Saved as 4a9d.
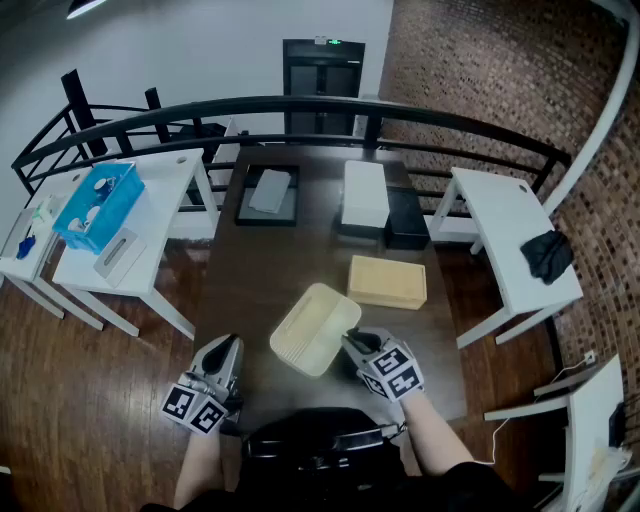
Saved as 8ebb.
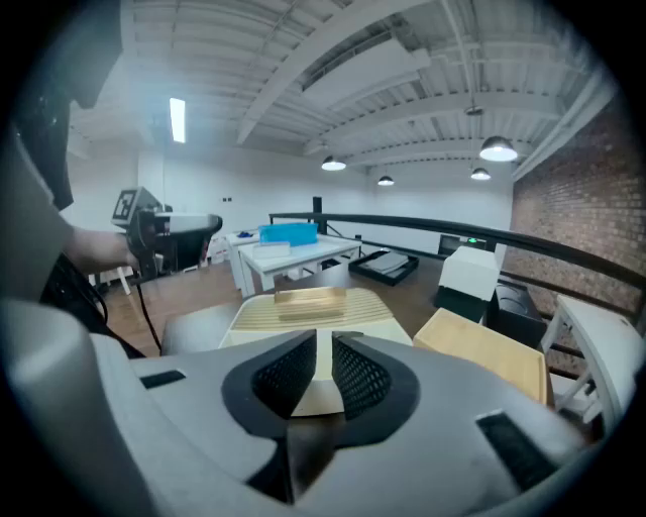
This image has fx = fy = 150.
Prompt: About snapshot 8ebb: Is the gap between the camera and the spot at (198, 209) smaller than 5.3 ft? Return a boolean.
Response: false

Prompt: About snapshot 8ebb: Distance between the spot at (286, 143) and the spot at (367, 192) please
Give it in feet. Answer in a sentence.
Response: They're about 11.2 ft apart.

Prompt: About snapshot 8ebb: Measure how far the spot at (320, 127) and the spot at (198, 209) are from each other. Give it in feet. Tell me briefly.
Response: Roughly 12.0 ft.

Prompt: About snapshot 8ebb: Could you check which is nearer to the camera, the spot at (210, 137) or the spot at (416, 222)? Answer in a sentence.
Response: I'd say the spot at (416, 222).

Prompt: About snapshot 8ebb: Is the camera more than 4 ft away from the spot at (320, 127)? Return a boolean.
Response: true

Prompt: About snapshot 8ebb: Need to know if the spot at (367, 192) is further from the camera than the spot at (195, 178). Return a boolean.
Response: true

